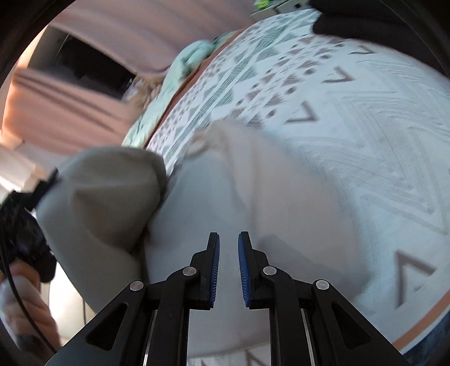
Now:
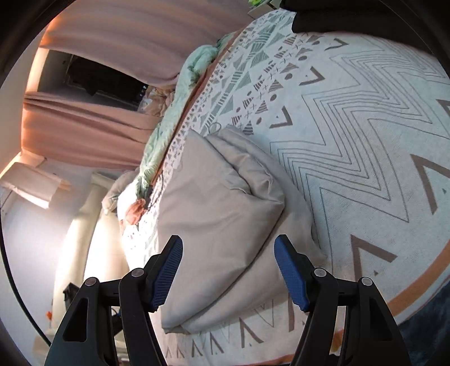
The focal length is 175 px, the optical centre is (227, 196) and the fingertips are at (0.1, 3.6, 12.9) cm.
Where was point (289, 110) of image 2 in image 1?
[312, 105]
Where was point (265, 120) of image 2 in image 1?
[279, 113]
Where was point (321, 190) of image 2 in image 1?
[361, 199]
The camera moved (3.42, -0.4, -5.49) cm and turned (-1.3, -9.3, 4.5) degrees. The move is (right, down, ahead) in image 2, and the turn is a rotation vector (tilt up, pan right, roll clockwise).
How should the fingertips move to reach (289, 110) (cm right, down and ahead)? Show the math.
Match in image 1: (312, 105)
Lens distortion: too large to triangulate
Depth ~ 20.2 cm
Right of the camera ~ 8.3 cm
Down from the camera ~ -11.4 cm
Offset = (right, down, depth) - fingertips = (8.3, -11.4, 20.2) - (0.1, 3.6, 12.9) = (8.2, -15.0, 7.3) cm
Between the fingers? no
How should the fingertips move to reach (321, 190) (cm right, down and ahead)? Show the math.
Match in image 1: (361, 199)
Lens distortion: too large to triangulate
Depth ~ 14.3 cm
Right of the camera ~ 8.6 cm
Down from the camera ~ -0.5 cm
Offset = (right, down, depth) - fingertips = (8.6, -0.5, 14.3) - (0.1, 3.6, 12.9) = (8.5, -4.1, 1.4) cm
Between the fingers? no
